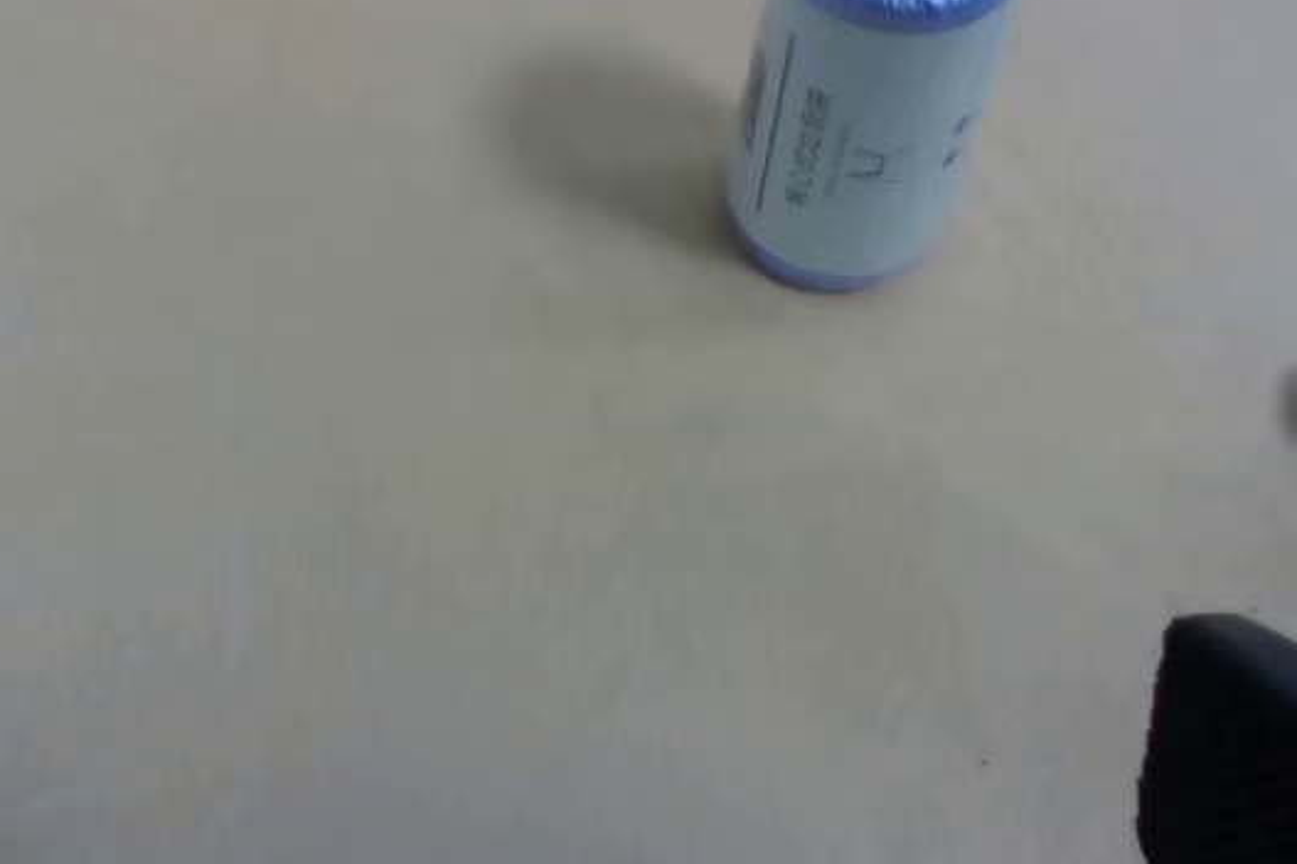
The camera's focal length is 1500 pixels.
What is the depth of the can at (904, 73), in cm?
39.7
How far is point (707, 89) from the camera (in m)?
0.495
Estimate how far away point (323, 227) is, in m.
0.458
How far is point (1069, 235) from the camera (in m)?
0.465
